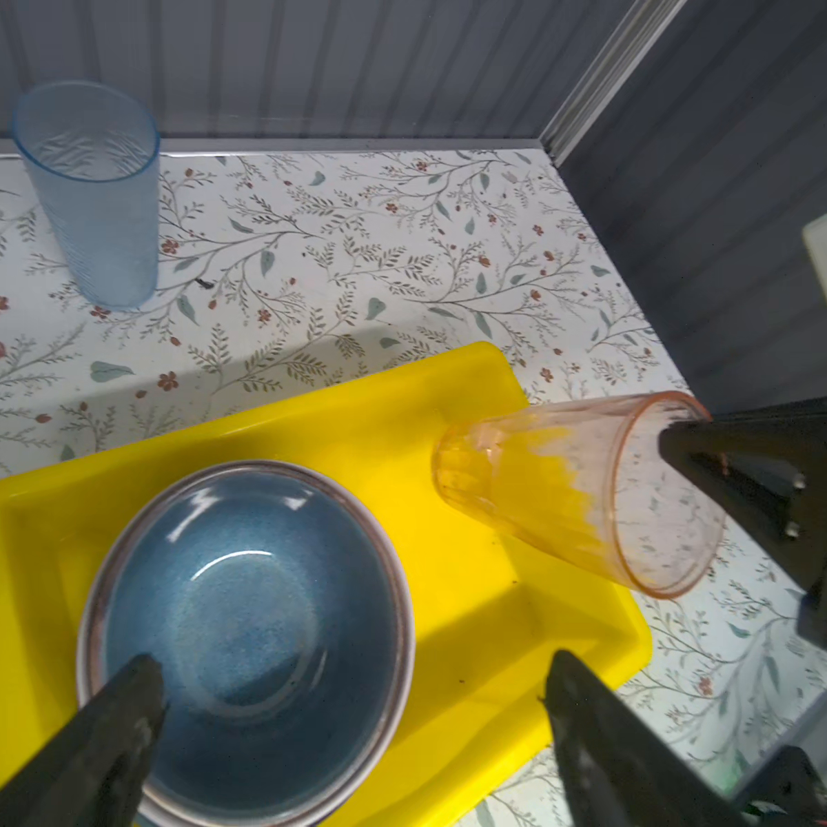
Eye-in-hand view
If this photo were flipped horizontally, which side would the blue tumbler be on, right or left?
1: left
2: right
2: right
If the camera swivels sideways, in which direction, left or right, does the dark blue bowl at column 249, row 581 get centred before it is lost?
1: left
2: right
1: left
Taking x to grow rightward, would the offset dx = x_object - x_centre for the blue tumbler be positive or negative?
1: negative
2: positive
1: negative
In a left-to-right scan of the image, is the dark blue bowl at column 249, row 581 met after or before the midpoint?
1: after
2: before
2: before
